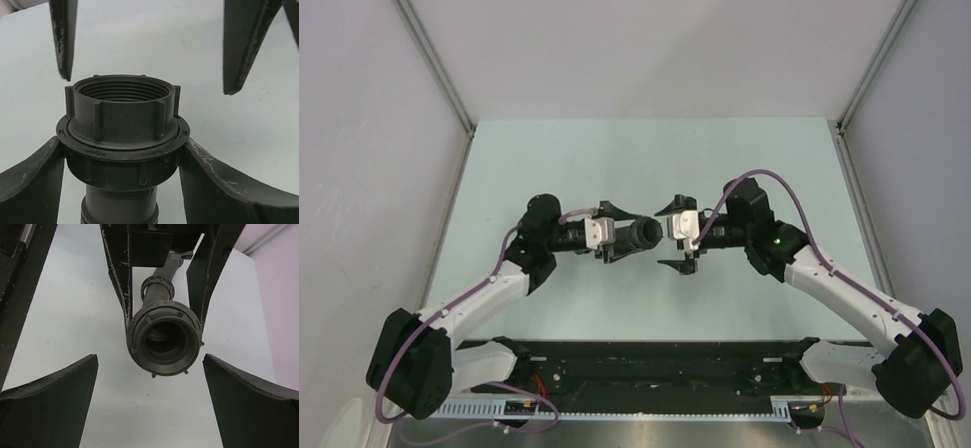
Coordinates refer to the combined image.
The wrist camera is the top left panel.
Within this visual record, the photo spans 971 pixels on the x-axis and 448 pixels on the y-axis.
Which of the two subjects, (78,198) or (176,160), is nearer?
(176,160)

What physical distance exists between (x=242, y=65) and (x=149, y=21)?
425mm

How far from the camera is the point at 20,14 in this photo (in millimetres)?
736

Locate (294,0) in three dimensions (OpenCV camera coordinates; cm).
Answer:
(23.6, -18.3, 46.0)

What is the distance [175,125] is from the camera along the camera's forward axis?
144mm

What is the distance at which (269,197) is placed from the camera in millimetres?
77

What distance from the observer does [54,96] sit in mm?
509

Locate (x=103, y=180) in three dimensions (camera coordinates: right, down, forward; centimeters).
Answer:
(-2.1, 3.2, 12.6)

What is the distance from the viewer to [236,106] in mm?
385

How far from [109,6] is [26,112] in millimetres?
303

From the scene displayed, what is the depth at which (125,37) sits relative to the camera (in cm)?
54.0

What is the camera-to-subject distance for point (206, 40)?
46.9cm

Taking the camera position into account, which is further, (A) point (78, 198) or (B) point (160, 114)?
(A) point (78, 198)

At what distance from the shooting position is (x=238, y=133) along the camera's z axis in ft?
1.19

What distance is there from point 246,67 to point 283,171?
0.714 ft

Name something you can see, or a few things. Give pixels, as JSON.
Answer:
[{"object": "ribbed ring nut", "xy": [121, 104]}]

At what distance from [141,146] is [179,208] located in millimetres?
234

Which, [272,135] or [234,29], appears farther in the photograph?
[272,135]
